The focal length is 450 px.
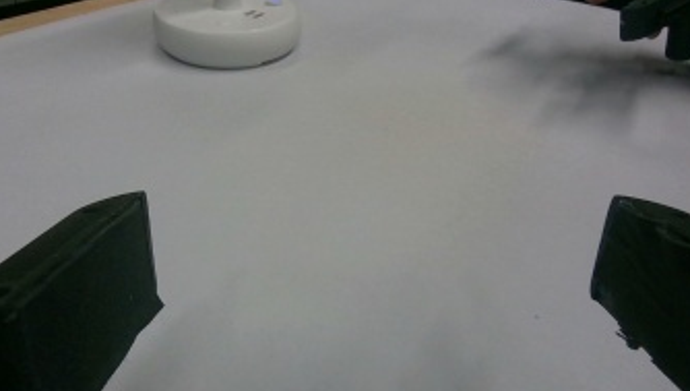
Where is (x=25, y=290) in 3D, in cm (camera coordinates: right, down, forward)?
(-4.4, 1.3, 6.0)

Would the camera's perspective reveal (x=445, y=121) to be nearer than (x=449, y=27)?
Yes

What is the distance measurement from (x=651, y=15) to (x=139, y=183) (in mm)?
316

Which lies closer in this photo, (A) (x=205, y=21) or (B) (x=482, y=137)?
(B) (x=482, y=137)

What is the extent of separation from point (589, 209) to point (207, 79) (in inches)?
10.37

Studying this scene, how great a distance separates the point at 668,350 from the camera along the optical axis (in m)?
0.074

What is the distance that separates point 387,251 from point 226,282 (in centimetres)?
7.3

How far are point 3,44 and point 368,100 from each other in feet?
0.979

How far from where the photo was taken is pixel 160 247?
7.87 inches

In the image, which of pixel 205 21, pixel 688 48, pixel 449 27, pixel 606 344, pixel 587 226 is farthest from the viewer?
pixel 449 27

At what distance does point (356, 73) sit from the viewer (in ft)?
1.146

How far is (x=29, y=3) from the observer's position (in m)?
1.762

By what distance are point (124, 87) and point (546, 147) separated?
0.285 meters

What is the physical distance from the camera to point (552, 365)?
170 millimetres

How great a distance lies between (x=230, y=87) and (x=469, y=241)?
200 mm

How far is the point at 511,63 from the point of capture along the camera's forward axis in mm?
384

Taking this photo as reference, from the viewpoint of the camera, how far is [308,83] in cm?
33.2

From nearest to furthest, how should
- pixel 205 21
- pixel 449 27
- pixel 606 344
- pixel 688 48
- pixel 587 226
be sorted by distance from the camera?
pixel 606 344 → pixel 587 226 → pixel 205 21 → pixel 688 48 → pixel 449 27

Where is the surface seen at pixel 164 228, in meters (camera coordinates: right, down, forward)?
(-0.085, 0.016, 0.209)

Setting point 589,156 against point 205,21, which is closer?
point 589,156

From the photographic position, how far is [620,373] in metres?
0.170

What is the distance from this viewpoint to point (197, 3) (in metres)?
0.363

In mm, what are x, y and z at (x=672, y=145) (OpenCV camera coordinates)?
(215, -33, 299)
